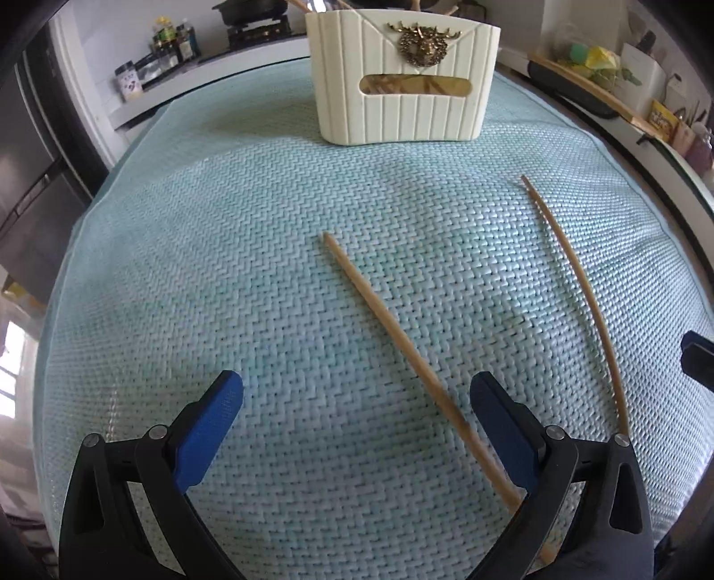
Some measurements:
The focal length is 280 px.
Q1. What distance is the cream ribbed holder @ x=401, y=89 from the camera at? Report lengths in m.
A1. 0.192 metres

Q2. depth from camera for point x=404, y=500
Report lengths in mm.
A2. 94 millimetres

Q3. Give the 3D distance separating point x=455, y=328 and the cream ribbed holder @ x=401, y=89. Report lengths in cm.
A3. 20.8 centimetres

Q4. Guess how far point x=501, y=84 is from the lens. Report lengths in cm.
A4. 37.1 centimetres

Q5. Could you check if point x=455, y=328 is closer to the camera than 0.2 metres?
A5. yep

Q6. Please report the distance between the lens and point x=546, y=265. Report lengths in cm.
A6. 14.8 centimetres

